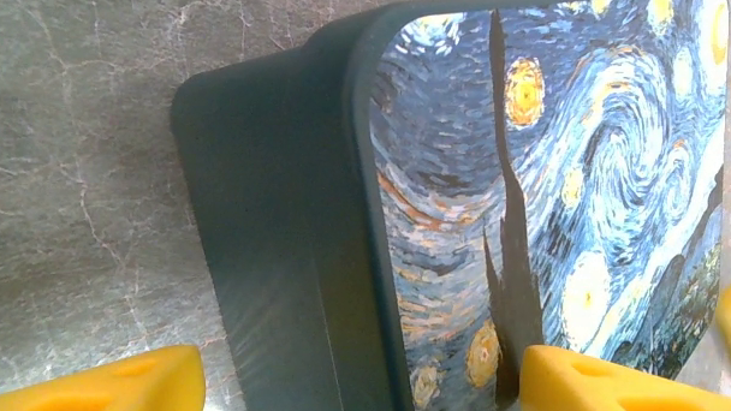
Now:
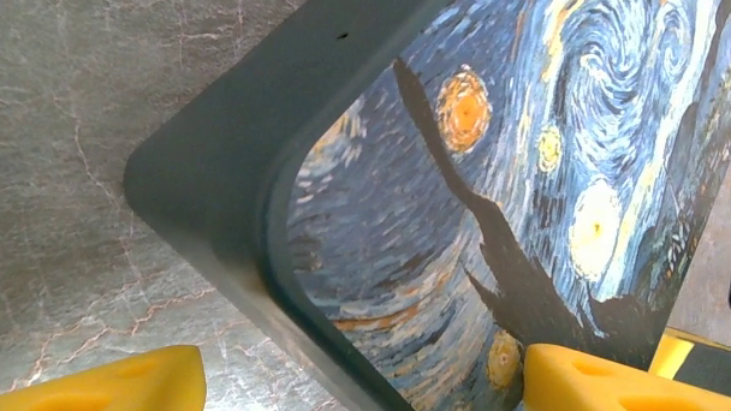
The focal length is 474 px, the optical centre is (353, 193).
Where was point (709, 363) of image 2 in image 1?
hidden
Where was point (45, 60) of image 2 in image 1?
[51, 129]
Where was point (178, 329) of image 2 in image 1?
hidden
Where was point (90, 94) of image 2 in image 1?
[96, 158]
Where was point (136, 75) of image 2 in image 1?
[140, 136]
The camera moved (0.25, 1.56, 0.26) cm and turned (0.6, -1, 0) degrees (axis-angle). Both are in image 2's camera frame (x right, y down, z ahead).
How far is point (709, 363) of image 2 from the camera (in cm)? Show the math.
Match in image 1: hidden, so can't triangulate
Depth ≈ 16.5 cm
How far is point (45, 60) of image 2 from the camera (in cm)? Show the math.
Match in image 1: (51, 129)
Lens distortion: small
Without the rotation = (51, 129) rotated by (-0.6, 1, 0) degrees = (63, 135)
Disparity in y = 135 − 60 = 75 px
Pixels from centre = 135 − 193 = -58 px
Depth = (focal length × move down − pixels from centre × move ahead) ÷ disparity = (474 × 1.56 − (-58) × 0.26) ÷ 75 = (739.44 − (-15.08)) ÷ 75 = 754.52 ÷ 75 = 10.1 cm
